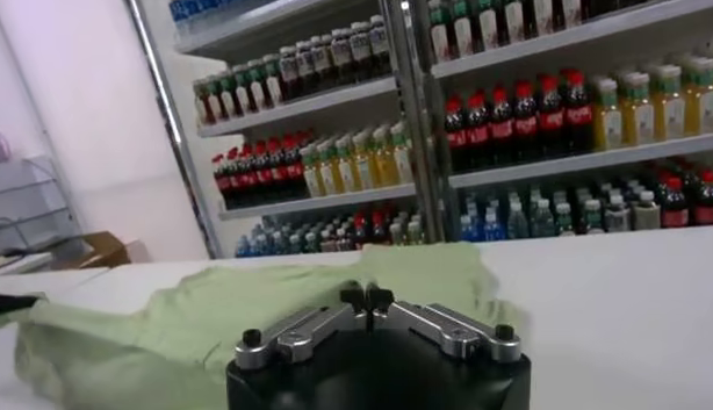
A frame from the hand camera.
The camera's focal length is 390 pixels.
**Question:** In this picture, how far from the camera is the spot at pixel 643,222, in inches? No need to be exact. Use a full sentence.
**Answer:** The spot at pixel 643,222 appears at a camera distance of 43 inches.

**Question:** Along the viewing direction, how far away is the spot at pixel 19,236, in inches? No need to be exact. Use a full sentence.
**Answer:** The spot at pixel 19,236 has a depth from the camera of 111 inches.

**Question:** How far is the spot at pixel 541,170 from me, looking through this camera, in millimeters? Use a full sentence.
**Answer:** The spot at pixel 541,170 has a depth from the camera of 1161 millimeters.

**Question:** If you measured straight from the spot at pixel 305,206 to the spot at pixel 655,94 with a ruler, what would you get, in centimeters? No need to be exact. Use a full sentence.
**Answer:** Measured point to point, the spot at pixel 305,206 and the spot at pixel 655,94 are 114 centimeters apart.

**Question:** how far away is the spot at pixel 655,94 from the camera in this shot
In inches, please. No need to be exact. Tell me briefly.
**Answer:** The depth of the spot at pixel 655,94 is 41 inches.

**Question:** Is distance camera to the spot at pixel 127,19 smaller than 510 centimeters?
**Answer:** Yes.

